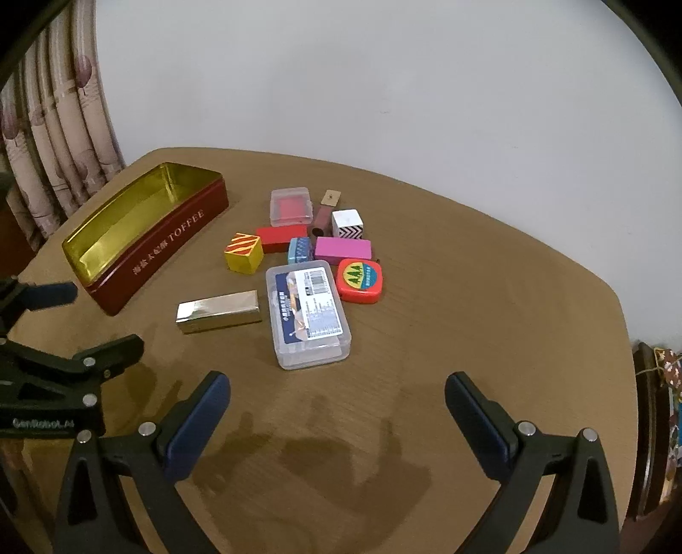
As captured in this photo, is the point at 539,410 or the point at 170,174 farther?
the point at 170,174

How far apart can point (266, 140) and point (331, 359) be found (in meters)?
0.472

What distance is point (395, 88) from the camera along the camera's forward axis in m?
0.314

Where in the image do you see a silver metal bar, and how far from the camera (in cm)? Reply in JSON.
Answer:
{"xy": [220, 310], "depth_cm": 22.0}

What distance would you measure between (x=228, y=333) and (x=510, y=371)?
0.277 meters

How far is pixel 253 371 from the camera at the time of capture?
0.208m

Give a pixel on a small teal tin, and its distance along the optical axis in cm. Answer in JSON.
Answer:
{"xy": [299, 249], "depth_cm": 25.7}

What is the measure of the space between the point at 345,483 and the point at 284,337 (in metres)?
0.121

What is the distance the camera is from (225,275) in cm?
27.6

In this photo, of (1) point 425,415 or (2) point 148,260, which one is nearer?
(1) point 425,415

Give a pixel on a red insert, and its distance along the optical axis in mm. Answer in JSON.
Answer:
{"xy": [290, 206], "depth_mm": 319}

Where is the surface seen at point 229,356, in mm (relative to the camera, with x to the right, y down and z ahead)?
(-96, 57, 214)

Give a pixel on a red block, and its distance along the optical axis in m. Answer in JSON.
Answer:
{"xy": [281, 236], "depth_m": 0.290}

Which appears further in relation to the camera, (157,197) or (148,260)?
(157,197)

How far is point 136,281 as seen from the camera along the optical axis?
24.4 centimetres

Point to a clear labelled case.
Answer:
[309, 313]

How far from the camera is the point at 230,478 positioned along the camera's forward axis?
0.489 feet

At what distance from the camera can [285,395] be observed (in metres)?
0.197

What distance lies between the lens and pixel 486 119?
29.0 cm

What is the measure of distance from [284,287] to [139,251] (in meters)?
0.185

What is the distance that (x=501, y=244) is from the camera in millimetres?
343

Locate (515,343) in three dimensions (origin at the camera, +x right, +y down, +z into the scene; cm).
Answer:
(19.2, 5.6, 23.2)

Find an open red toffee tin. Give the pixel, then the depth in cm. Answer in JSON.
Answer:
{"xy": [166, 251], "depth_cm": 27.7}
